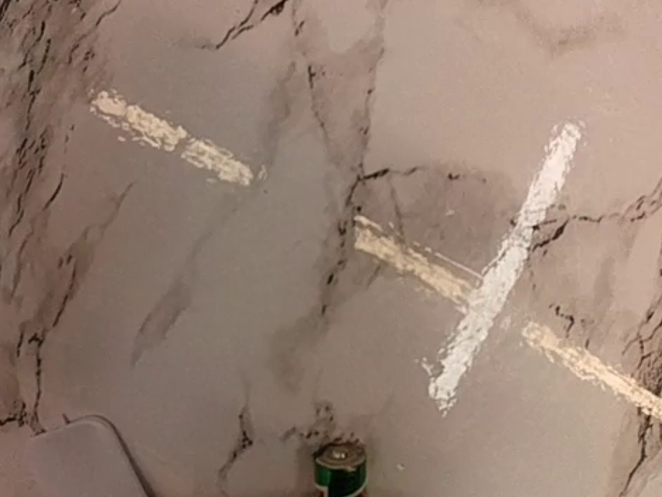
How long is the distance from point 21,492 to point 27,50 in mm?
103

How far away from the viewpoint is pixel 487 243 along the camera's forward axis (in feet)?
0.297

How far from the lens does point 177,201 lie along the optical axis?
0.087m

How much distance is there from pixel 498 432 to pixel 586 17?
9.4 centimetres

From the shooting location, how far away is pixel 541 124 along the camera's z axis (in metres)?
0.089

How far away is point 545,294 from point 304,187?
54mm

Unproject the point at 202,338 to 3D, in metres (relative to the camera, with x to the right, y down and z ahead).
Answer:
(-0.025, 0.017, 0.089)

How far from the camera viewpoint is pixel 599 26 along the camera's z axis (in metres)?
0.088

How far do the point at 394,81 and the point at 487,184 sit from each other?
1.06 inches

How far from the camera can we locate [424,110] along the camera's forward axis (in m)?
0.088

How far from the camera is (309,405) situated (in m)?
0.091

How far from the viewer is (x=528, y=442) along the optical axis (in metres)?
0.094

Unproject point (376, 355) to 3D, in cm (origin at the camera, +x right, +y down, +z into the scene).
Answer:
(0.9, 2.1, 9.1)

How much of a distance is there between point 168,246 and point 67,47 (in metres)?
0.049

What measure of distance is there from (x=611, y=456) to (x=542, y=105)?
8.5cm

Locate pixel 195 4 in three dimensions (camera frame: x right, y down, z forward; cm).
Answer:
(-2.7, -4.9, 8.4)

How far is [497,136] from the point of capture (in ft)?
0.292

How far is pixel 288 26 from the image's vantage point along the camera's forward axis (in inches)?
3.37
